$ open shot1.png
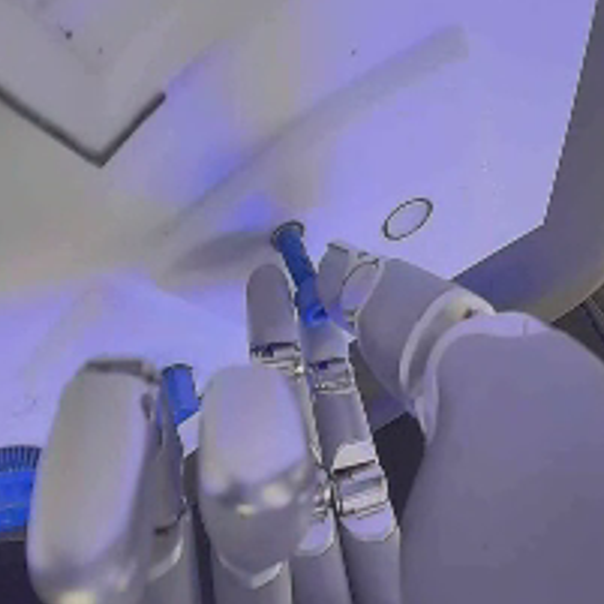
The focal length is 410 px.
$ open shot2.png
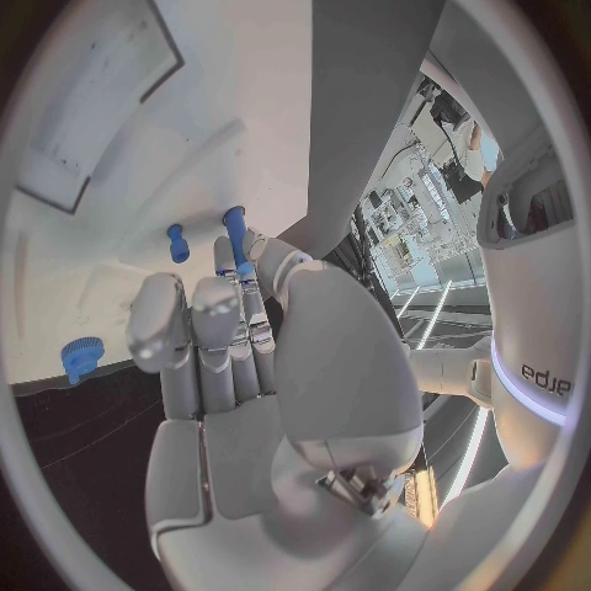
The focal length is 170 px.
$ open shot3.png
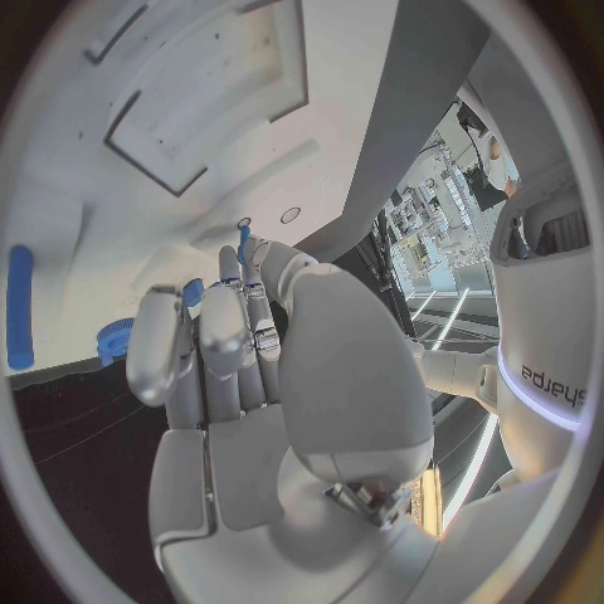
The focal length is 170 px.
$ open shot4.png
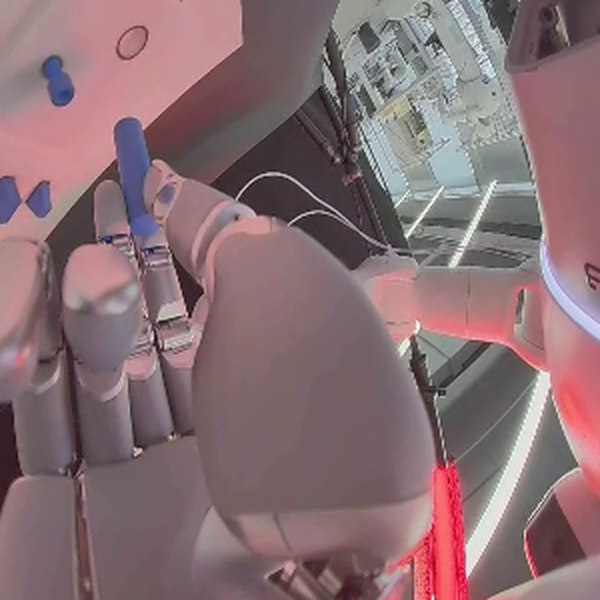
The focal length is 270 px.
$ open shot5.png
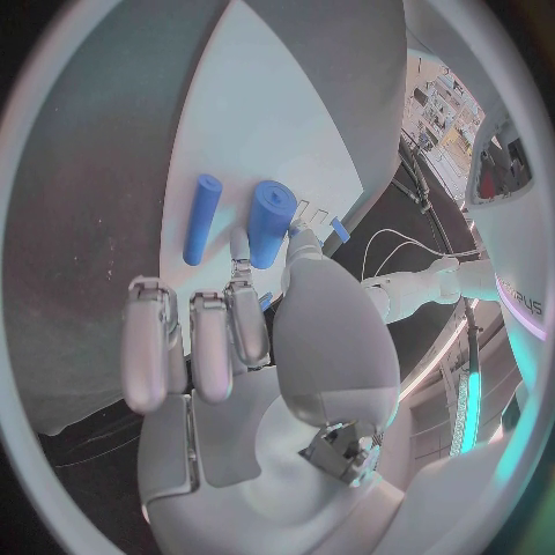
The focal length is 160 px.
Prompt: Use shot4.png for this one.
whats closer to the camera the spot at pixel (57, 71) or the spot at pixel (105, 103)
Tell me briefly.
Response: It's the spot at pixel (57, 71).

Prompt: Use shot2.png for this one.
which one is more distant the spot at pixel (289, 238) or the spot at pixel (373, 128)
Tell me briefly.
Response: The spot at pixel (289, 238) is the more distant one.

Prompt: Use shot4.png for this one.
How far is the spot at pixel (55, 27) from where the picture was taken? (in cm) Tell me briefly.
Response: It's 6.1 centimetres away.

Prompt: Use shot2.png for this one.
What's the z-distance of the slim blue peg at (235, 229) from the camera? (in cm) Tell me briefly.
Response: Looks like 12.4 centimetres.

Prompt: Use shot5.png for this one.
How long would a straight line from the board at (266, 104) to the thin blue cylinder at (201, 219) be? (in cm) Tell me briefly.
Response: Estimated: 6.4 centimetres.

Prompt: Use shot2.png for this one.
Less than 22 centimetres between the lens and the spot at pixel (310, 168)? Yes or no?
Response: yes

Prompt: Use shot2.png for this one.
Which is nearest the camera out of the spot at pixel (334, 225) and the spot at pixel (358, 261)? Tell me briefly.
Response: That would be the spot at pixel (334, 225).

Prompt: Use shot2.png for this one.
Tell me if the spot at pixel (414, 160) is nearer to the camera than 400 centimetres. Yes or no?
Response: yes

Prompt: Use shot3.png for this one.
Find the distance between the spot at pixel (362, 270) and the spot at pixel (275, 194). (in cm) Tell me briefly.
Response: About 63.2 centimetres, straight-line.

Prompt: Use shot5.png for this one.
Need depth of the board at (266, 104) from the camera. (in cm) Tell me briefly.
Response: Somewhere near 6.7 centimetres.

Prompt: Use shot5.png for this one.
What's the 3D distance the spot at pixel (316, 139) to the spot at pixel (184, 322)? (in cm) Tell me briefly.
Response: Straight line: 21.7 centimetres.

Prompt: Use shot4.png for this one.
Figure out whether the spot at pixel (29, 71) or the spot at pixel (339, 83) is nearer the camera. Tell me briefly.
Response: The spot at pixel (29, 71), it seems.

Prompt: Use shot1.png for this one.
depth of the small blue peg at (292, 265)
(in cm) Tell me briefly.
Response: Roughly 13.6 centimetres from the viewpoint.

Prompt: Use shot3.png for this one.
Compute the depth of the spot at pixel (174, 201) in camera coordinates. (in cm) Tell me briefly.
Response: I'd estimate 7.8 centimetres.

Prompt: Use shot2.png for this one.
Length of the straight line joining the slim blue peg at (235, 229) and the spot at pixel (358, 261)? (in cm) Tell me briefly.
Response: Straight line: 66.6 centimetres.

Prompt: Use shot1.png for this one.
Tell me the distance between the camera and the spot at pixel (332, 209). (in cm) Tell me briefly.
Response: Close to 14.5 centimetres.

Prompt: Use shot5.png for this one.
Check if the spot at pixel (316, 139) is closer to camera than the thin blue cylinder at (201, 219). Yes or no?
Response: no

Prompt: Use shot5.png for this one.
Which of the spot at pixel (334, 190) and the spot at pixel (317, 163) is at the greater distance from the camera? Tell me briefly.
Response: The spot at pixel (334, 190), it's more distant.

